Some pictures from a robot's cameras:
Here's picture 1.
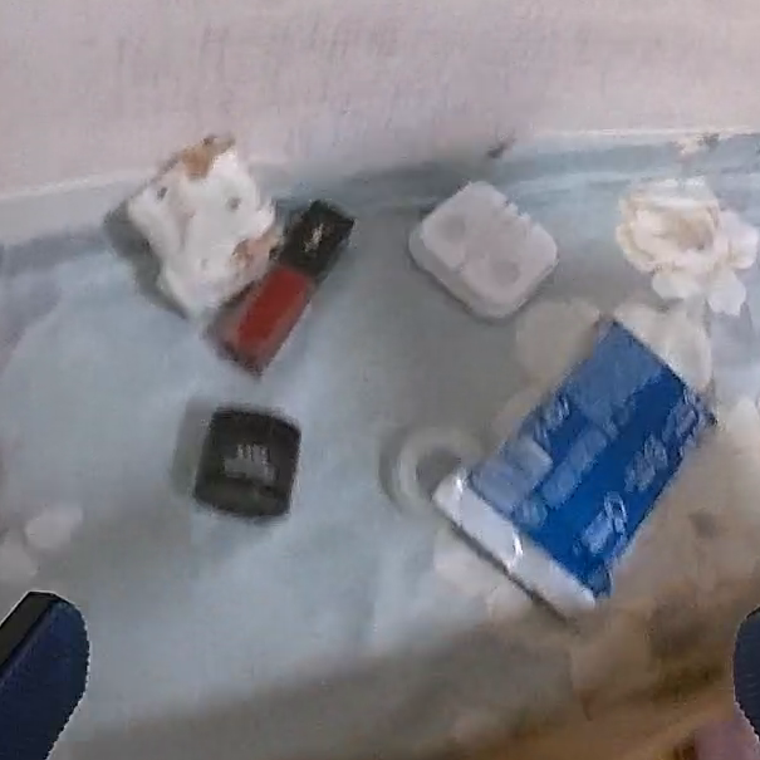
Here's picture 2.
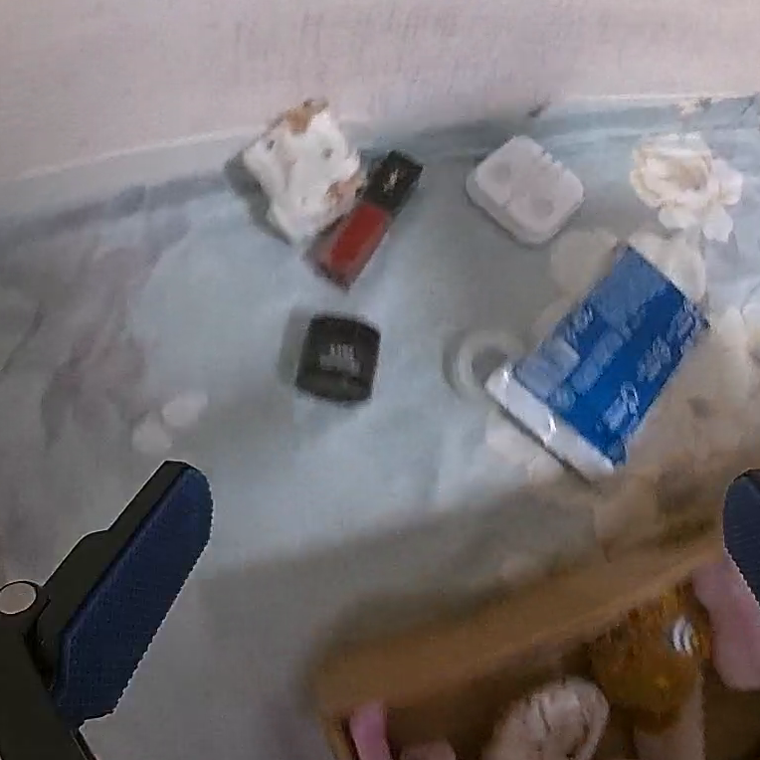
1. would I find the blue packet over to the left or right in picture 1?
right
